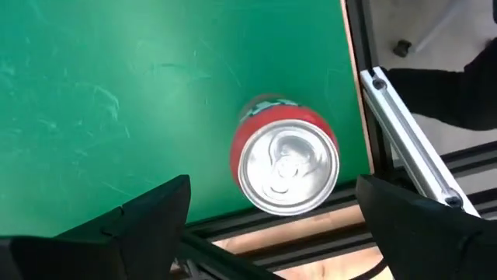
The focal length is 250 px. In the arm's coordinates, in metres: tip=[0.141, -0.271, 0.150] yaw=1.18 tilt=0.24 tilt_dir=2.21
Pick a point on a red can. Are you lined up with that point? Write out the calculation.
Red can: pixel (283, 155)
Where the gripper would land: (258, 163)
Offset right in the image ≈ 0.016 m
Offset up in the image ≈ 0.004 m
Image right, in the arm's axes = (cos(yaw), sin(yaw)) = (cos(1.18), sin(1.18)) = (0.381, 0.925)
Image up, in the arm's axes = (-sin(yaw), cos(yaw)) = (-0.925, 0.381)
Move = offset right × image right + offset up × image up = 0.016 × (0.381, 0.925) + 0.004 × (-0.925, 0.381) = (0.002, 0.016) m
Goal = tip + move = (0.141, -0.271) + (0.002, 0.016) = (0.143, -0.255) m
Length of the move = √(0.002² + 0.016²) = 0.016 m
Lined up (within 0.02 m)? 0.016 < 0.02, so yes
